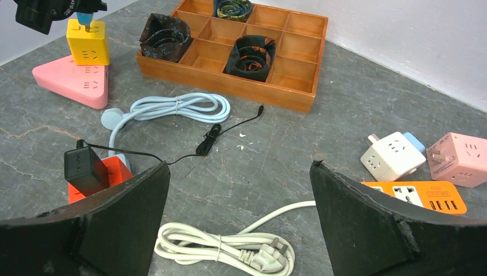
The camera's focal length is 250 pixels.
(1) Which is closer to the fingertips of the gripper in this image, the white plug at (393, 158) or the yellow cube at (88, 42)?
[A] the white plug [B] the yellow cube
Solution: A
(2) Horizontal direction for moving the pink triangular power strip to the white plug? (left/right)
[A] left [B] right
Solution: B
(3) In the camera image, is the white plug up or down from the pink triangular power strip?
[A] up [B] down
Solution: B
